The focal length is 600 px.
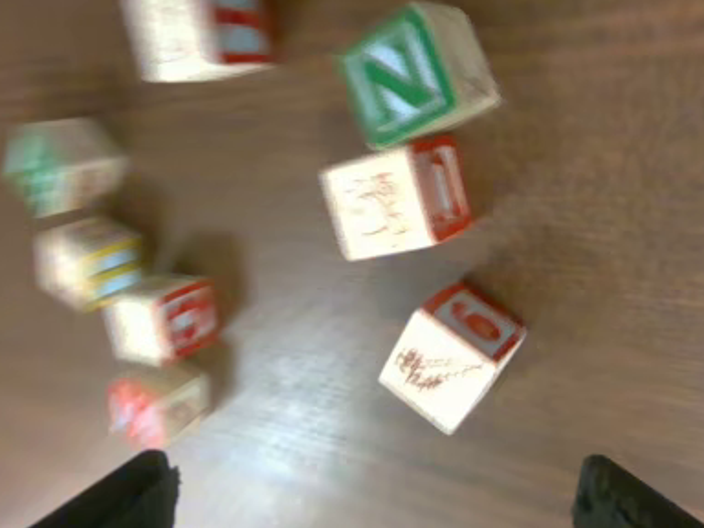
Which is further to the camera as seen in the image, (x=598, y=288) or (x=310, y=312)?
(x=310, y=312)

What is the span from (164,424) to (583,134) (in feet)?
0.729

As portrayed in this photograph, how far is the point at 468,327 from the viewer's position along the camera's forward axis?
0.182m

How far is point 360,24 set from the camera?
0.197 metres

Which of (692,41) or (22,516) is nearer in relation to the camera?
(692,41)

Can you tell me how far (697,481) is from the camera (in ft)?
0.584

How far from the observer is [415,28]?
15.6cm

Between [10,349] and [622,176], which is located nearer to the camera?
[622,176]

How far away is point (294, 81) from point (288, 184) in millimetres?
39

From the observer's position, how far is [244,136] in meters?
0.238

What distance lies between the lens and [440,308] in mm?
185

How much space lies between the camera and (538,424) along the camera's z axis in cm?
20.3

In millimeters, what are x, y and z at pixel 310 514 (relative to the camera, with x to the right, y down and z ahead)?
(-19, 119, 283)

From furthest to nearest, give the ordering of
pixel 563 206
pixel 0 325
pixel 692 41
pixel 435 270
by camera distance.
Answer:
pixel 0 325 → pixel 435 270 → pixel 563 206 → pixel 692 41

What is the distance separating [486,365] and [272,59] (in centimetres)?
13.4

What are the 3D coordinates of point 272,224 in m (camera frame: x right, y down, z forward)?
(-0.032, -0.016, 0.243)

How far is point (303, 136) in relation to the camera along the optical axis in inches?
8.75

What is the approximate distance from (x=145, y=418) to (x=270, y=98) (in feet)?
0.528

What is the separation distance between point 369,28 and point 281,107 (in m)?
0.047

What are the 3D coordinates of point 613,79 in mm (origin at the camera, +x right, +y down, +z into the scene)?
(72, -51, 160)

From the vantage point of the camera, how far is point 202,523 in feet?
1.106

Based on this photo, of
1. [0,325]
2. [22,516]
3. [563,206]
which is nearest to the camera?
[563,206]

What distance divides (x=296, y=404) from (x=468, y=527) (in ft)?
0.291
